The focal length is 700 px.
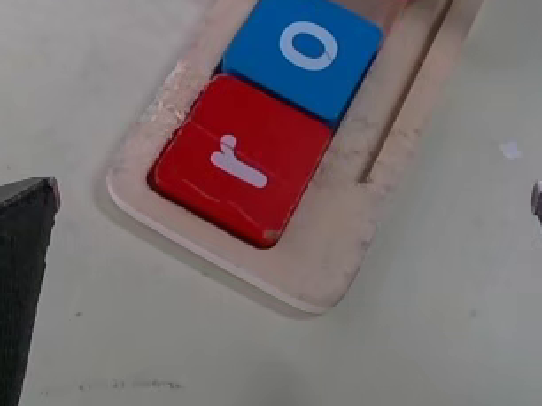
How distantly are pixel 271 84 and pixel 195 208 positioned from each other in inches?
1.41

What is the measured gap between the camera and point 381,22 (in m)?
0.18

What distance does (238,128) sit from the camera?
0.518 feet

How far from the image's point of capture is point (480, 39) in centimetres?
19.0

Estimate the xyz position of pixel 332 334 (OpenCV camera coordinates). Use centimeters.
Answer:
(1.3, 2.8, 15.6)

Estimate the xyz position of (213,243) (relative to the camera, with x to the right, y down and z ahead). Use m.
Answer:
(-0.013, 0.009, 0.153)

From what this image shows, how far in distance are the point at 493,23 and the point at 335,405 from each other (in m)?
0.11

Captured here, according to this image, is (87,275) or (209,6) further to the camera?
(209,6)

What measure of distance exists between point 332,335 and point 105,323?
0.05m

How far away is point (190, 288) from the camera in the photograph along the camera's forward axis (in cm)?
15.5

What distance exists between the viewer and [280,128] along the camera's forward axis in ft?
0.52

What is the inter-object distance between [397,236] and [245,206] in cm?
3.8

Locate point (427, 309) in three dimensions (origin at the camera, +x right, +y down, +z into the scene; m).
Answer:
(0.035, 0.024, 0.161)

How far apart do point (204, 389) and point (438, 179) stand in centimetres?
7.5

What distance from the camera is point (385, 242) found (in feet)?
0.54

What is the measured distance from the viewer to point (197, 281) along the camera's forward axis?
0.16 m

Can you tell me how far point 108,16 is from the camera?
0.17 meters

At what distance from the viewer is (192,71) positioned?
16.7 cm

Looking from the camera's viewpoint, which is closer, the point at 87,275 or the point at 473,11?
the point at 87,275

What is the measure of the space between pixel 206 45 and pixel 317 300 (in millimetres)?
67
